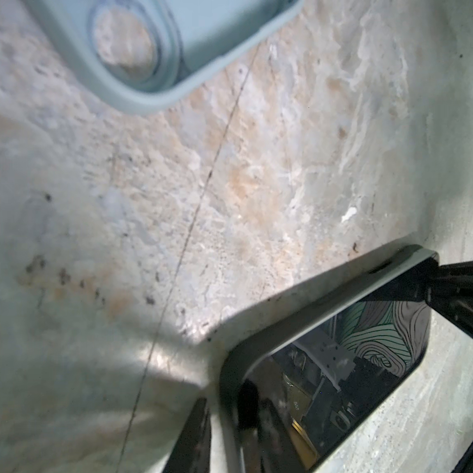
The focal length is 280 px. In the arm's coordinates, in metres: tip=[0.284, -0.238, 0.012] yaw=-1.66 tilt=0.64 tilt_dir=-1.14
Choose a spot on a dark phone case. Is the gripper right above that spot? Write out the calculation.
Dark phone case: at (228, 375)
Going straight down, the gripper lands at: (229, 414)
Offset right in the picture ~ 0.001 m
Offset up in the picture ~ 0.011 m
Picture right, in the arm's axes = (cos(yaw), sin(yaw)) = (cos(-1.66), sin(-1.66)) = (-0.089, -0.996)
Picture up, in the arm's axes = (-sin(yaw), cos(yaw)) = (0.996, -0.089)
Move = offset right * picture right + offset up * picture up = 0.001 * (-0.089, -0.996) + 0.011 * (0.996, -0.089) = (0.011, -0.002) m
Goal = tip + move = (0.284, -0.238) + (0.011, -0.002) = (0.295, -0.240) m
Distance to move = sqrt(0.011**2 + (-0.002)**2) = 0.011 m
Lined up (within 0.02 m)? 0.011 < 0.02, so yes
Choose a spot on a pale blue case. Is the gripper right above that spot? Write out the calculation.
Pale blue case: at (206, 42)
Going straight down, the gripper lands at: (229, 414)
Offset right in the picture ~ -0.007 m
Offset up in the picture ~ 0.106 m
Picture right, in the arm's axes = (cos(yaw), sin(yaw)) = (cos(-1.66), sin(-1.66)) = (-0.089, -0.996)
Picture up, in the arm's axes = (-sin(yaw), cos(yaw)) = (0.996, -0.089)
Move = offset right * picture right + offset up * picture up = -0.007 * (-0.089, -0.996) + 0.106 * (0.996, -0.089) = (0.106, -0.002) m
Goal = tip + move = (0.284, -0.238) + (0.106, -0.002) = (0.390, -0.240) m
Distance to move = sqrt(0.106**2 + (-0.002)**2) = 0.106 m
Lined up (within 0.02 m)? 0.106 >= 0.02, so no
